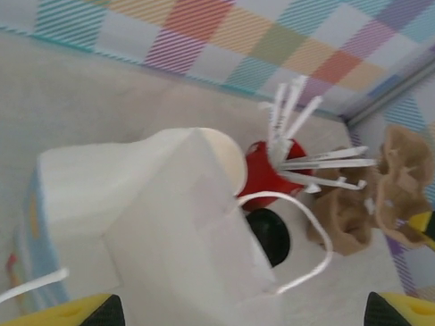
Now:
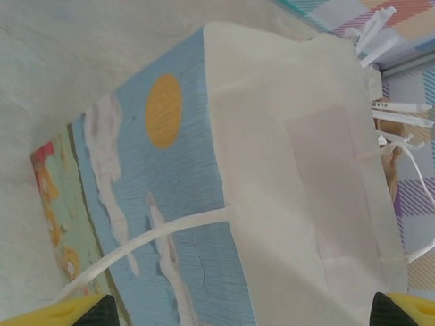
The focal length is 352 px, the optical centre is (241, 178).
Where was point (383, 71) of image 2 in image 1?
[348, 121]
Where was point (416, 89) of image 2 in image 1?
[380, 130]
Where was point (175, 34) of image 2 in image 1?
[128, 140]
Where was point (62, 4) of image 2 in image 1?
[27, 141]
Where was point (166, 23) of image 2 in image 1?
[119, 133]
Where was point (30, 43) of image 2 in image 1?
[2, 176]
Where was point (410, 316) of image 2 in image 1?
on the gripper
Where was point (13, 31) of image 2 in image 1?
out of view
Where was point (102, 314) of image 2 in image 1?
on the gripper
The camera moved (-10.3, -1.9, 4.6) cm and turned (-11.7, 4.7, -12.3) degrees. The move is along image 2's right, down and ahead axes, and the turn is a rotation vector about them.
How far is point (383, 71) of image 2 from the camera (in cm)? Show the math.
Match in image 1: (348, 121)
Lens distortion: small
Without the rotation = (348, 121) rotated by (11.7, -4.7, 12.3) degrees = (339, 69)
Parallax in x = 339 - 383 = -44 px
Pixels from centre = 339 - 241 = 98 px
Depth = (focal length * move right - pixels from centre * move ahead) / parallax = (352 * (-10.3) - 98 * 4.6) / (-44) = (-3625.6 - 450.8) / (-44) = -4076.4 / (-44) = 92.6 cm
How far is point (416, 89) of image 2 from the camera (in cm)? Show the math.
Match in image 1: (380, 130)
Lens distortion: small
Without the rotation = (380, 130) rotated by (11.7, -4.7, 12.3) degrees = (367, 86)
Parallax in x = 367 - 416 = -49 px
Pixels from centre = 367 - 241 = 126 px
Depth = (focal length * move right - pixels from centre * move ahead) / parallax = (352 * (-10.3) - 126 * 4.6) / (-49) = (-3625.6 - 579.6) / (-49) = -4205.2 / (-49) = 85.8 cm
